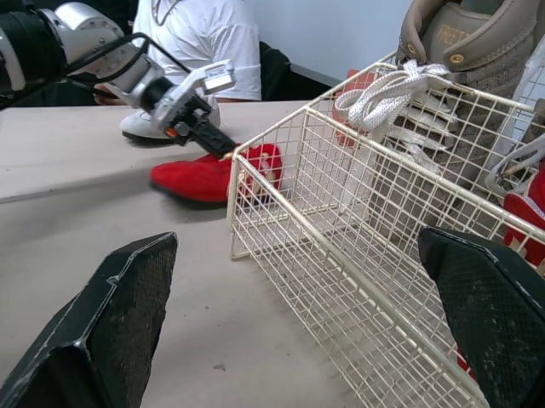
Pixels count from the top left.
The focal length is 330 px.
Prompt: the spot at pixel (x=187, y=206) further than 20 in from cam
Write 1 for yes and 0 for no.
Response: 0

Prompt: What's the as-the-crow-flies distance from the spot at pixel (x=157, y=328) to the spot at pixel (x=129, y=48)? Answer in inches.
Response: 13.9 in

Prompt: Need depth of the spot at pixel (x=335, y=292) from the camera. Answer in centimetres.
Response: 29.5 cm

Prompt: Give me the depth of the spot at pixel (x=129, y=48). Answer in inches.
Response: 13.8 in

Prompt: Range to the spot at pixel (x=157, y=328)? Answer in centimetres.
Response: 8.4 cm

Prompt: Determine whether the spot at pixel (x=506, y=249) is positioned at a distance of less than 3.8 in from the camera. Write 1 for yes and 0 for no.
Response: 1

